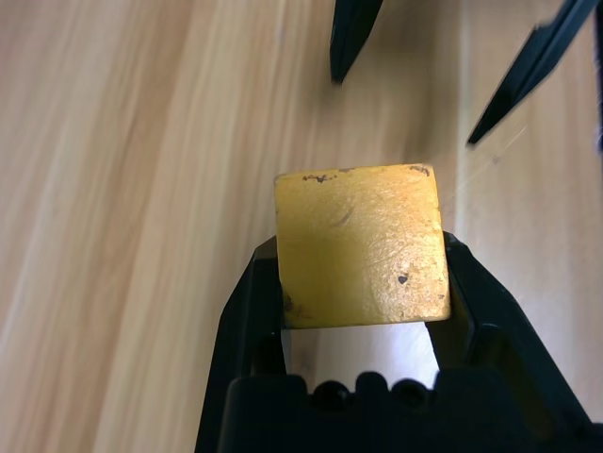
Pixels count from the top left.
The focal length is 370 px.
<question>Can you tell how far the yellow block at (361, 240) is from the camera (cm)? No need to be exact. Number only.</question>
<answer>10</answer>
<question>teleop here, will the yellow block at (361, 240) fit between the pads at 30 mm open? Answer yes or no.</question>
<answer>no</answer>
